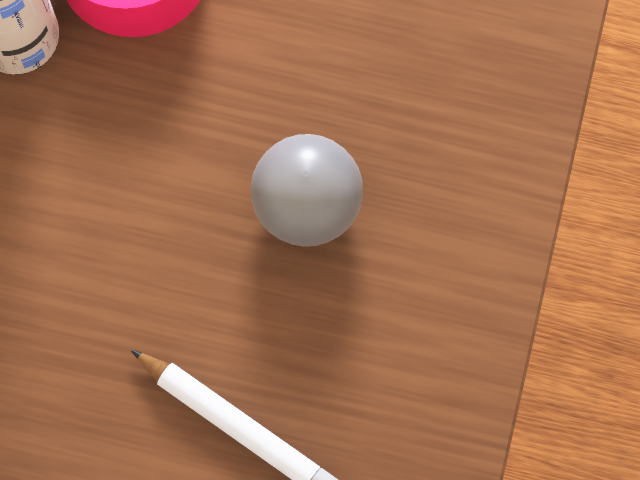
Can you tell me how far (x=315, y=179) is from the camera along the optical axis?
1.12m

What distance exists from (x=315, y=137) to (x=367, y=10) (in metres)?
0.12

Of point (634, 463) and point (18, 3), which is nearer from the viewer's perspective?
point (18, 3)

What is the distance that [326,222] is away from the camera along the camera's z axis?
44.39 inches

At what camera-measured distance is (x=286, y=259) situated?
1.18 m

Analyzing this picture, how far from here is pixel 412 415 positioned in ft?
3.78

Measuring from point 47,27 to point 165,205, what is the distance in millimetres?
129

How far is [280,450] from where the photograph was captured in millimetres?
1130

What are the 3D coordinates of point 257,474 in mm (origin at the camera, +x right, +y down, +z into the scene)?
(-37, 138, 1142)

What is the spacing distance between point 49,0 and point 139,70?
0.07 m

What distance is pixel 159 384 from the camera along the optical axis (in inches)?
45.11

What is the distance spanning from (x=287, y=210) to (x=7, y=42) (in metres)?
0.20

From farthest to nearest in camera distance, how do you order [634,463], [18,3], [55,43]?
[634,463], [55,43], [18,3]

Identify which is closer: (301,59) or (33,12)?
(33,12)

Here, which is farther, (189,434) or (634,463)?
(634,463)

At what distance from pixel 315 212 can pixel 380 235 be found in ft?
0.23

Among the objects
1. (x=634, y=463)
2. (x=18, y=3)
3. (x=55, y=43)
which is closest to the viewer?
(x=18, y=3)

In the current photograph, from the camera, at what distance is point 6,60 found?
1.18 m

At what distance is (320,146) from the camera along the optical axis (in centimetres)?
113.2

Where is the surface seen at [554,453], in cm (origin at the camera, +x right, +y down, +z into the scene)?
(25.0, 22.7, 206.8)

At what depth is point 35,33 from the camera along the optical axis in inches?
45.59

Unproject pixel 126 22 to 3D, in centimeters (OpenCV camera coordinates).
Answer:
(-11.9, -13.3, 119.0)
